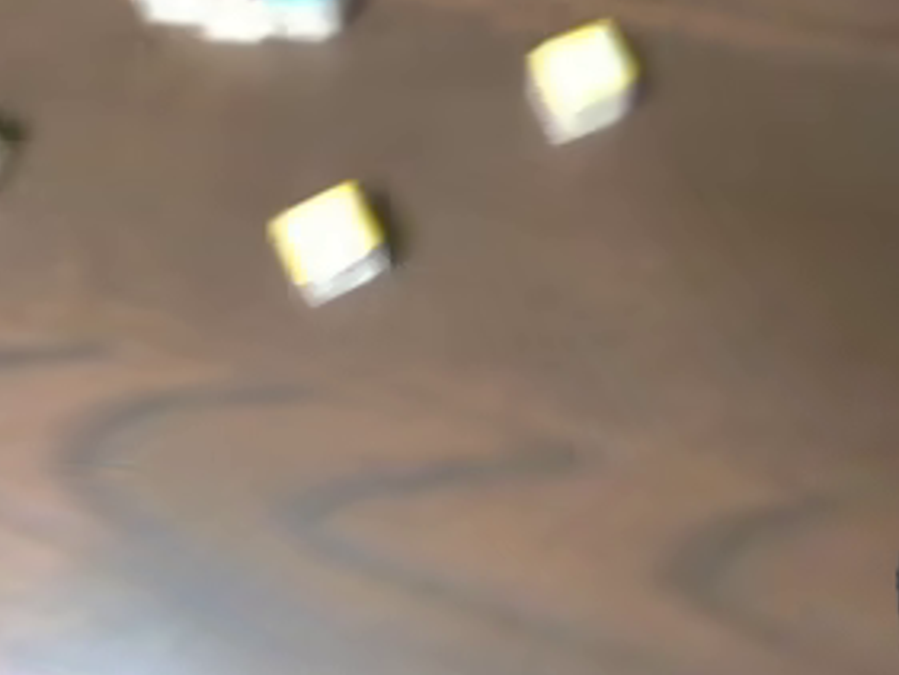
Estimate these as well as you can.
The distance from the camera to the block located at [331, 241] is 39.9 centimeters.
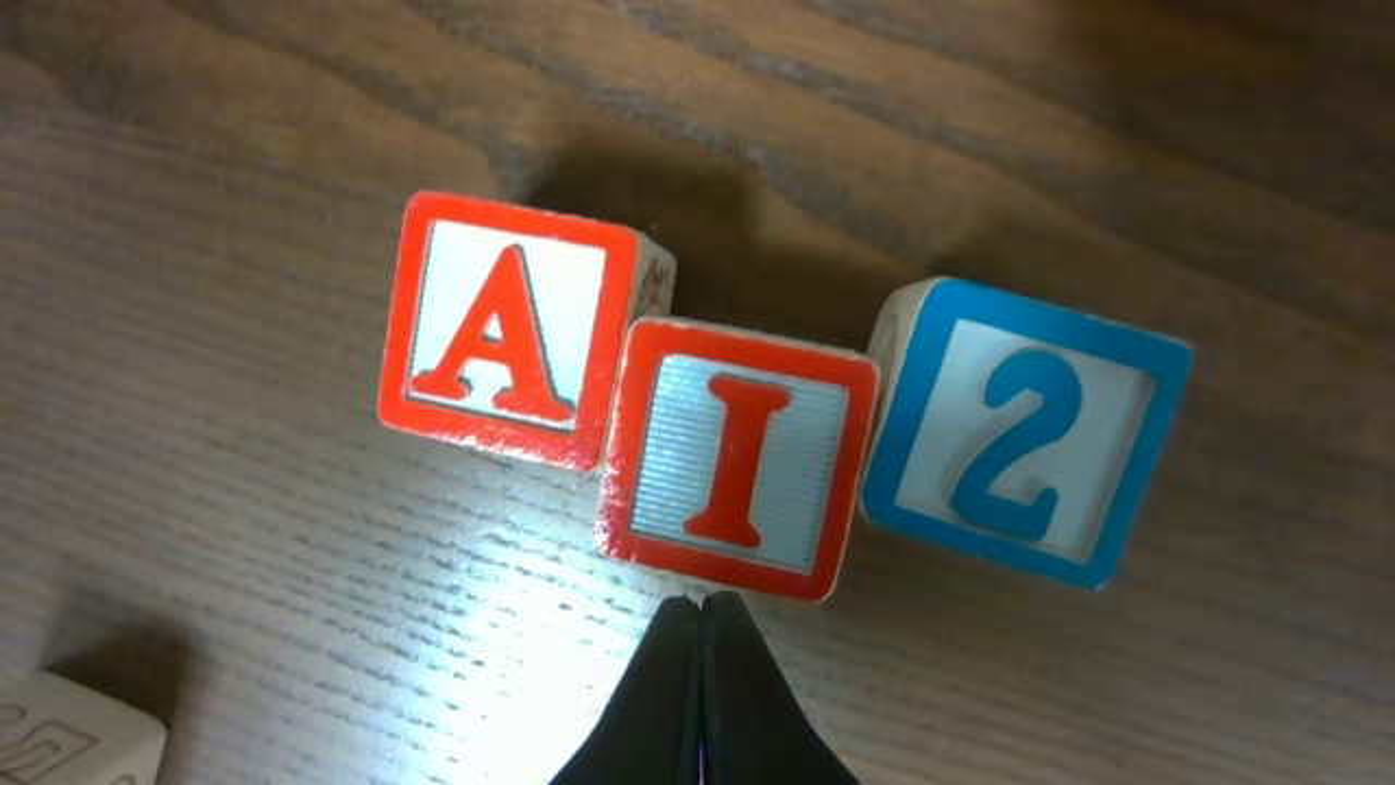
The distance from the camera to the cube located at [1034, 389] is 7.9 centimeters.
